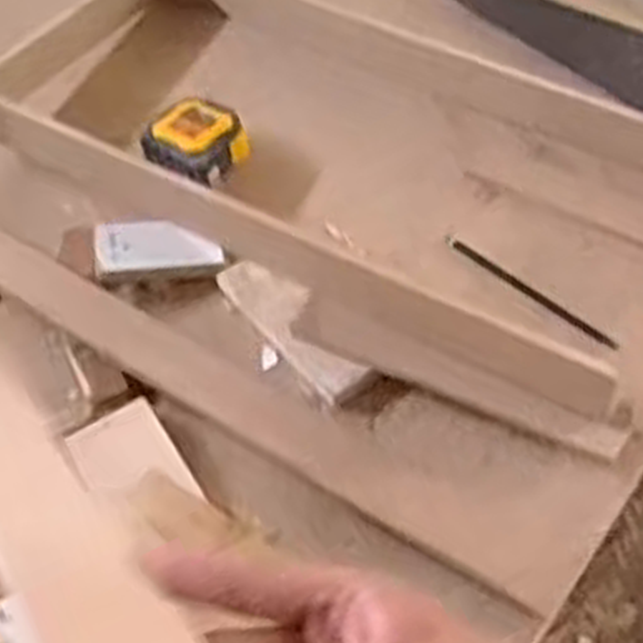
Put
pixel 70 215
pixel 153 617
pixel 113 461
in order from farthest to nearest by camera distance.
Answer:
pixel 70 215, pixel 113 461, pixel 153 617

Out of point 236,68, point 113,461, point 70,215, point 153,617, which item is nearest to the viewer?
point 153,617

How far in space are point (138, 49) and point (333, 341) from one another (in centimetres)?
40.6

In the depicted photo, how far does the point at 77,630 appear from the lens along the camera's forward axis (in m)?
0.390

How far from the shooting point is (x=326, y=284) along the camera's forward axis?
88.2 centimetres

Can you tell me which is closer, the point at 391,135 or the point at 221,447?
the point at 221,447

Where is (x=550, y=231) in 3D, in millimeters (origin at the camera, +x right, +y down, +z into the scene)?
(189, -74, 959)

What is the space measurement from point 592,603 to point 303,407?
78.9 centimetres

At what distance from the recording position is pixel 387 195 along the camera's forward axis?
989mm

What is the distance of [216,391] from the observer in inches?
34.24

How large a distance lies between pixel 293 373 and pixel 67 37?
40.9 cm

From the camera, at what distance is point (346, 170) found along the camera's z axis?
100.4 centimetres

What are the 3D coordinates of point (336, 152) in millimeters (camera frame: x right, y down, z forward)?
(13, -148, 1016)

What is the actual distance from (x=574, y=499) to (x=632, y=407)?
3.17 inches

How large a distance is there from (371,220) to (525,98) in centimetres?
18.9

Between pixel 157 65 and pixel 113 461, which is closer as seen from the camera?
pixel 113 461

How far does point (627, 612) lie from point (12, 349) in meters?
0.938

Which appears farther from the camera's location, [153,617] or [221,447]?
[221,447]

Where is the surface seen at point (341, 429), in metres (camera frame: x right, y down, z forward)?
(0.015, 0.078, 0.854)

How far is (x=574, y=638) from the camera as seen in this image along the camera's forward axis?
4.877 ft

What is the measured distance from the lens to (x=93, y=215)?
975 millimetres

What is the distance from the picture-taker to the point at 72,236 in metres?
0.973

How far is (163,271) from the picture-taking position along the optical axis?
3.088ft
